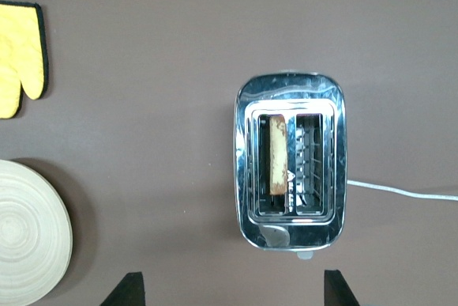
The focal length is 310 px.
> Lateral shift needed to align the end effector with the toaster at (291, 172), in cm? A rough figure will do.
right: 6 cm
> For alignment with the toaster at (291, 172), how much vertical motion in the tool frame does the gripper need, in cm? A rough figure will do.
up: 2 cm
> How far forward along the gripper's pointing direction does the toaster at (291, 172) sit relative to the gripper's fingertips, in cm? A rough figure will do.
around 26 cm
